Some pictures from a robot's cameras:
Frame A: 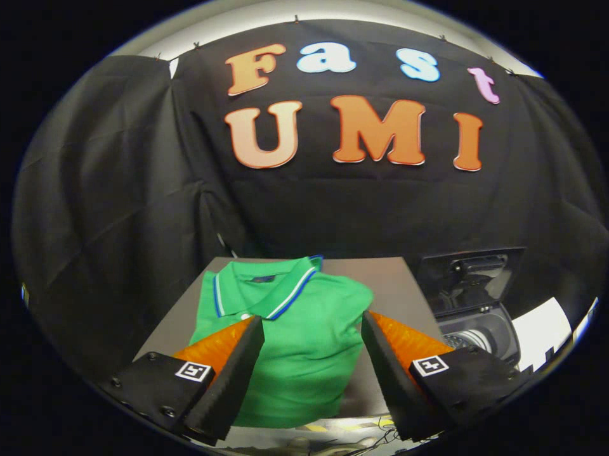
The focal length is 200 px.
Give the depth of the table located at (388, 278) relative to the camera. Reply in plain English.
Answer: Roughly 33.5 centimetres from the viewpoint.
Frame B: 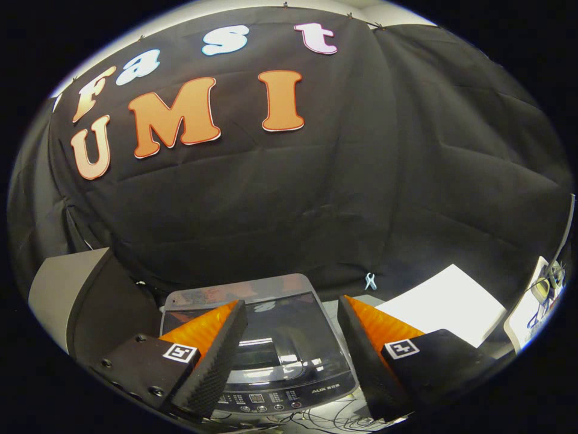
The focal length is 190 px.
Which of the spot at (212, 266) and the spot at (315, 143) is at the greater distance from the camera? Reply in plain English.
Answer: It would be the spot at (212, 266).
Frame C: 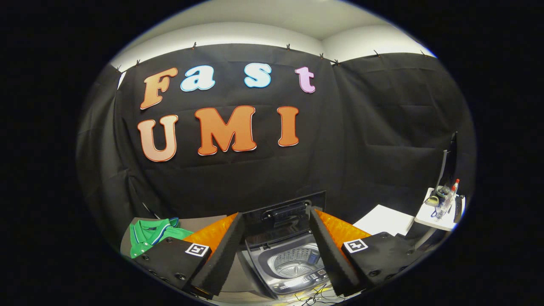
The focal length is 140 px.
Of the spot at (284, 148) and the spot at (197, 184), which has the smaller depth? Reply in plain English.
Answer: It's the spot at (197, 184).
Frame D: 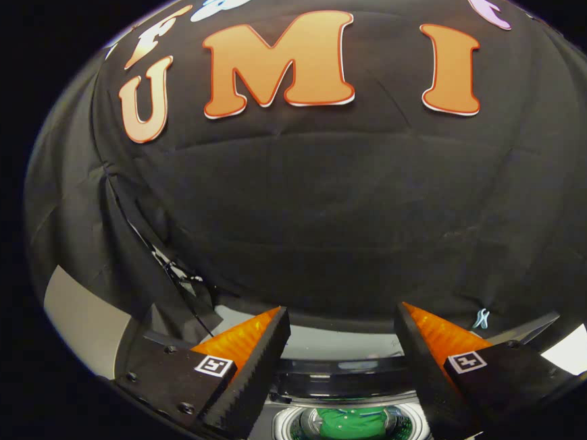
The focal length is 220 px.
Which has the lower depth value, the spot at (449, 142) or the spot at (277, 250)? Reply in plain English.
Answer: Pretty sure it's the spot at (449, 142).
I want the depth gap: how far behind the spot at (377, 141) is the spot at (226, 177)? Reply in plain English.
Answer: My estimate is 12.6 centimetres.
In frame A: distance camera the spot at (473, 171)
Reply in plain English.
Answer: It's roughly 70.9 centimetres from the lens.
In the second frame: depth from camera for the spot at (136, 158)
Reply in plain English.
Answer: 60.0 centimetres, roughly.
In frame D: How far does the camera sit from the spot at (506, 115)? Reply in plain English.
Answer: The camera is 34.3 centimetres from the spot at (506, 115).
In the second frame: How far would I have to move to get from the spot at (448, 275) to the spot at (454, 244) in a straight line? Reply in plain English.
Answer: I get 52.7 centimetres.
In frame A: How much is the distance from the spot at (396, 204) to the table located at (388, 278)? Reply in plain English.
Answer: About 58.4 centimetres.
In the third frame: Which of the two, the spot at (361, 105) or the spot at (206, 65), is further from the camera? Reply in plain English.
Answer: That's the spot at (361, 105).
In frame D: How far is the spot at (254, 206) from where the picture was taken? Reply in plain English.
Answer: It's roughly 68.1 centimetres from the lens.
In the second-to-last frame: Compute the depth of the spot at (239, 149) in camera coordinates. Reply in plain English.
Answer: Approximately 87.7 centimetres.
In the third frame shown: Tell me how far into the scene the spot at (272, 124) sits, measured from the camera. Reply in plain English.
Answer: Roughly 96.4 centimetres from the viewpoint.
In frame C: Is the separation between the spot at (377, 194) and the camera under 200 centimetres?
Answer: yes
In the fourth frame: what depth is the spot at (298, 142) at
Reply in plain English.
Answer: Its depth is about 53.8 centimetres.
